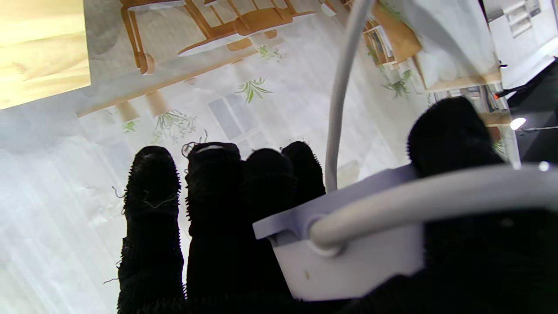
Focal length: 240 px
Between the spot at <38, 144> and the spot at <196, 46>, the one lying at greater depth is the spot at <196, 46>.
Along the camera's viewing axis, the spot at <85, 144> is 432mm out.
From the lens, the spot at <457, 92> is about 939mm away.
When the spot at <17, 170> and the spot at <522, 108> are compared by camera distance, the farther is the spot at <522, 108>.
